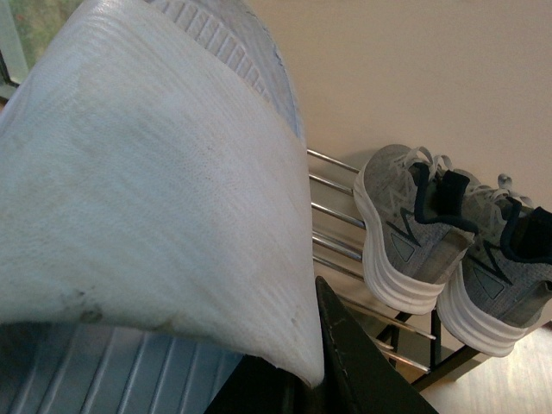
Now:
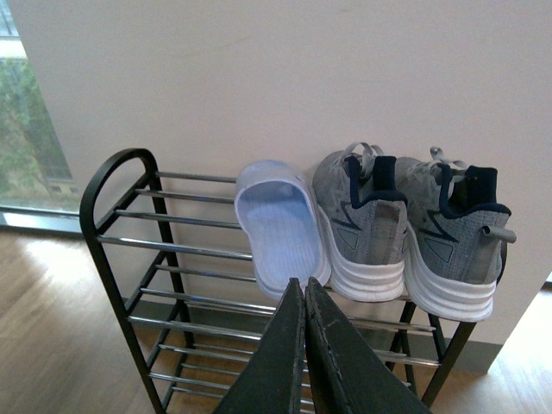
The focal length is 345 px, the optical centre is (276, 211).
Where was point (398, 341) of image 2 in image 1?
[387, 332]
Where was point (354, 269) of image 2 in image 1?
[397, 278]
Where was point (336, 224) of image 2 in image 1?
[391, 229]
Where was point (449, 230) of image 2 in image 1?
[505, 270]
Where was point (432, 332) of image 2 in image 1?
[431, 340]
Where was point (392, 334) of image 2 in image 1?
[382, 324]
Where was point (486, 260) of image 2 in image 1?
[533, 309]
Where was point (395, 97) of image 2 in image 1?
[477, 108]
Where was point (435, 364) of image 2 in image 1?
[425, 370]
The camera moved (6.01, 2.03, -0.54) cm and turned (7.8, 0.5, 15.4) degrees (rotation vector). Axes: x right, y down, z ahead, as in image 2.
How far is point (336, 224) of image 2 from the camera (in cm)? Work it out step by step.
In image 1: (391, 229)
Lens distortion: small
Corrected for the turn = (391, 229) rotated by (-7.8, -0.5, -15.4) degrees = (396, 245)
Shift in x = 396 − 336 = 60 px
Pixels from centre = 396 − 276 = 120 px
Depth = (focal length × move right − pixels from centre × move ahead) / shift = (345 × 6.01 − 120 × (-0.54)) / 60 = (2073.45 − (-64.8)) / 60 = 2138.25 / 60 = 35.6 cm
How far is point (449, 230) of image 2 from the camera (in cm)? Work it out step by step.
In image 1: (505, 270)
Lens distortion: small
Corrected for the turn = (505, 270) rotated by (-7.8, -0.5, -15.4) degrees = (519, 254)
Shift in x = 519 − 449 = 70 px
Pixels from centre = 519 − 276 = 243 px
Depth = (focal length × move right − pixels from centre × move ahead) / shift = (345 × 6.01 − 243 × (-0.54)) / 70 = (2073.45 − (-131.22)) / 70 = 2204.67 / 70 = 31.5 cm
